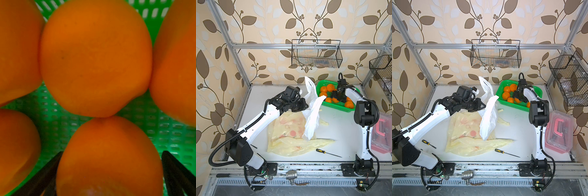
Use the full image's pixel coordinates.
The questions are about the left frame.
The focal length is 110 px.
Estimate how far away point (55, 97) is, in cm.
6.9
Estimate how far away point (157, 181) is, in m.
0.07
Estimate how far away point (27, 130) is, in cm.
10.6
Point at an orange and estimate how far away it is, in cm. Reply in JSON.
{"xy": [95, 57], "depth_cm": 5.6}
